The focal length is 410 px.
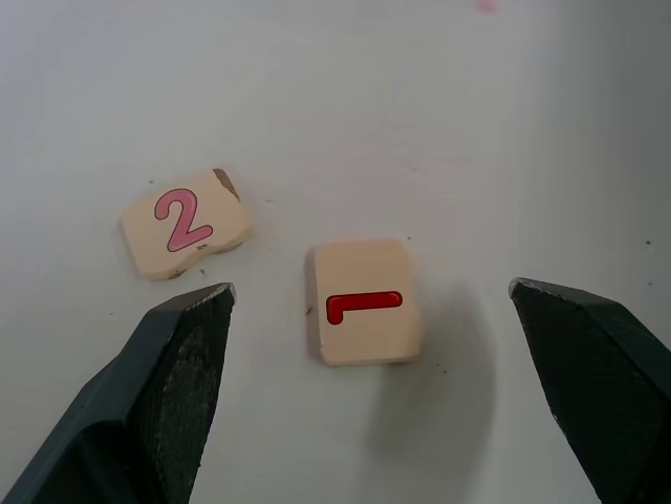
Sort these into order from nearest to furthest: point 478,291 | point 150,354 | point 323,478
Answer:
point 150,354 < point 323,478 < point 478,291

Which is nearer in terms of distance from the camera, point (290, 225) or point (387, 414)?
point (387, 414)

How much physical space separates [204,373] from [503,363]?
0.073m

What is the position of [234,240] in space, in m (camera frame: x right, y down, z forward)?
(-0.029, -0.003, 0.119)

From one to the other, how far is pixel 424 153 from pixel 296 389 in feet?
0.269

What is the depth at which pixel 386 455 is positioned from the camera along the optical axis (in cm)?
9.6

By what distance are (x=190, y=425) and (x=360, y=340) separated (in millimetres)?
48

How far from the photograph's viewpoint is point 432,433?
0.098 m

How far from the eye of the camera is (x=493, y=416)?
0.099 meters

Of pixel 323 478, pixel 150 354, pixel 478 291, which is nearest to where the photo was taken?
pixel 150 354

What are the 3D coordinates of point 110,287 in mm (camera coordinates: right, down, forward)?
(-62, 10, 113)

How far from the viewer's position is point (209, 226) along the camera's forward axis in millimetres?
121

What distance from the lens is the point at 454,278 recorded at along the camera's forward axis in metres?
0.115

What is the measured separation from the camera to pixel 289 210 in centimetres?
12.4

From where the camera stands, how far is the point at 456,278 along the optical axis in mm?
115

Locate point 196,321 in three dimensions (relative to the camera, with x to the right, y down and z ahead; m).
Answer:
(-0.027, 0.013, 0.078)

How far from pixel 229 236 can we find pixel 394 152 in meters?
0.059

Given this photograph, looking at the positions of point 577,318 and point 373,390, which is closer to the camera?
point 577,318

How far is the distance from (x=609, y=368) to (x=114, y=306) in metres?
0.113

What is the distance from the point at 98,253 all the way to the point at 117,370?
6.8cm

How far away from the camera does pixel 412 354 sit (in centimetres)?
10.6

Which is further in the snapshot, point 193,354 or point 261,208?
point 261,208

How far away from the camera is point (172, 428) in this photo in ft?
0.214
